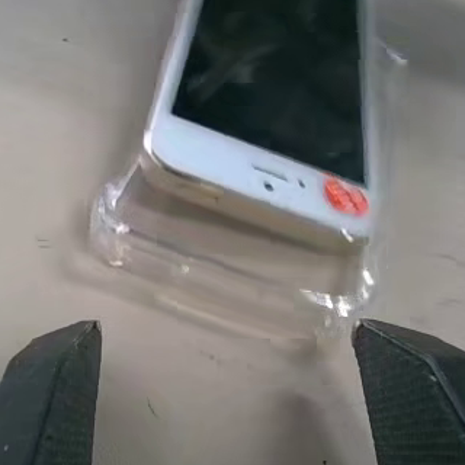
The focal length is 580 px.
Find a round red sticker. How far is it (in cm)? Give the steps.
Location: (343, 198)
Edges: (325, 189), (367, 209)
Apparent size = sqrt((367 - 325)**2 + (209 - 189)**2) = 47 px
Real size ~ 1.1 cm
Distance = focal length * real size / apparent size = 580 * 1.1 / 47 = 13.6 cm
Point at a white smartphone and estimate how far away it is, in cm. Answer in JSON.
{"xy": [262, 115], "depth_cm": 13.6}
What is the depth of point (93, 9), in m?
0.17
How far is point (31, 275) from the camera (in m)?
0.11
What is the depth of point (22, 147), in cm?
13.0
